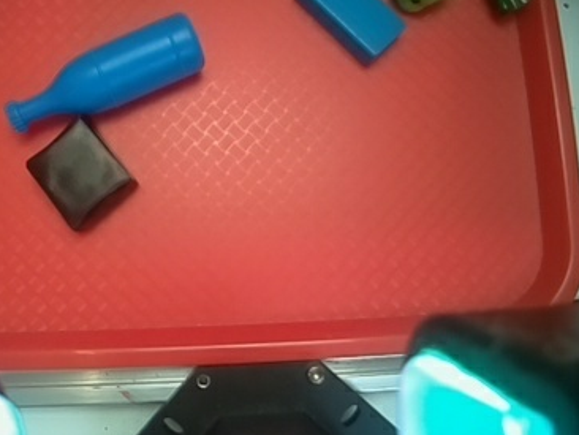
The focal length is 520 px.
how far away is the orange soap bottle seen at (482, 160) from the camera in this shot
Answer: I don't see any orange soap bottle in this image.
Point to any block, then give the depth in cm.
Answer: (350, 10), 30.0 cm
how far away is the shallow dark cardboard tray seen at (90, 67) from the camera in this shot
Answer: This photo doesn't show any shallow dark cardboard tray.
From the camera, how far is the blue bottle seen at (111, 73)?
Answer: Approximately 26.6 cm
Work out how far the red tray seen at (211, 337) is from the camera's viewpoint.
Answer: Approximately 27.9 cm
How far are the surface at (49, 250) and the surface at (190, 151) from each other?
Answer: Approximately 9.7 cm
